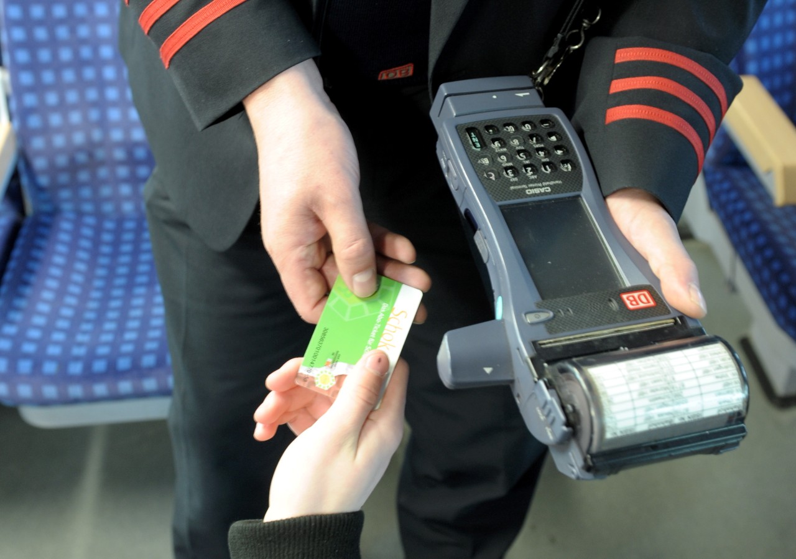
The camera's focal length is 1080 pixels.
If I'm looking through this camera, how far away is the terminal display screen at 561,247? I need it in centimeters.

Looks like 65.3 cm.

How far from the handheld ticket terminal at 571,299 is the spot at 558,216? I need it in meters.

Roughly 0.067 m in a straight line.

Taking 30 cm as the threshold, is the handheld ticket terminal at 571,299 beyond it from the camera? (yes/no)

yes

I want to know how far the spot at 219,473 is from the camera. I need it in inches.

Roughly 34.6 in.

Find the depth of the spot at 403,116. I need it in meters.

Its depth is about 0.758 m.

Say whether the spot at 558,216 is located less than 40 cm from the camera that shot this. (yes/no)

no

